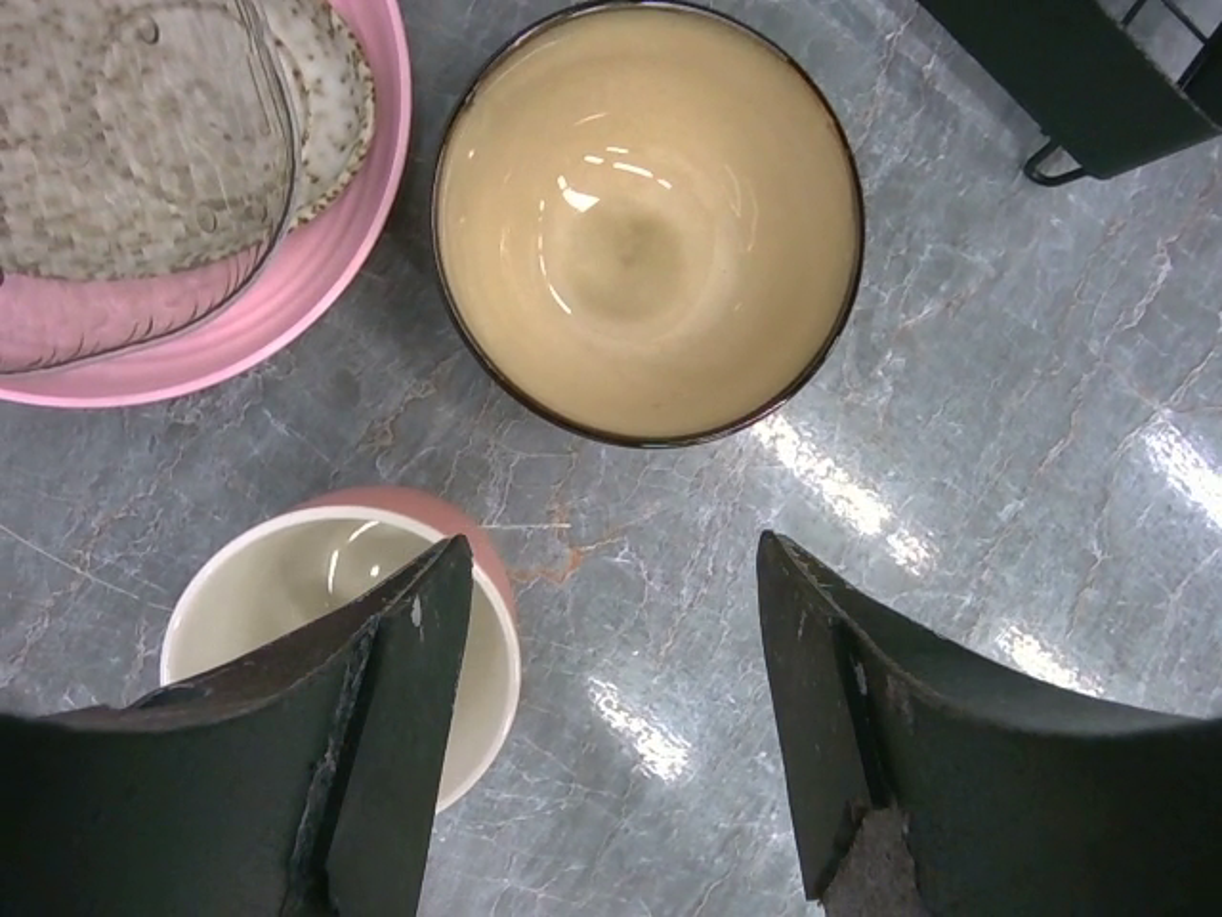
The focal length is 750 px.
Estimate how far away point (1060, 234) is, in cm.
31.0
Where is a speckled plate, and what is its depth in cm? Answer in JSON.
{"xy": [174, 115], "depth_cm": 24.2}
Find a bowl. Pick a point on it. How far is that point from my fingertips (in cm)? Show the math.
Where the fingertips would meet: pixel (613, 554), depth ≈ 14.9 cm
Bowl: pixel (648, 213), depth ≈ 27.0 cm
Ahead = object depth - fingertip depth = 27.0 - 14.9 = 12.1 cm
Right of the fingertips ≈ 1.1 cm
Down from the fingertips ≈ -10.8 cm
Straight-line distance = sqrt(ahead^2 + right^2 + down^2) = sqrt(12.1^2 + 1.1^2 + (-10.8)^2) = 16.3 cm
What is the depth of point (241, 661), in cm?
8.8
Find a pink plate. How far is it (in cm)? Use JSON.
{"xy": [289, 316], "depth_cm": 23.9}
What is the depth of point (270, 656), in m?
0.089
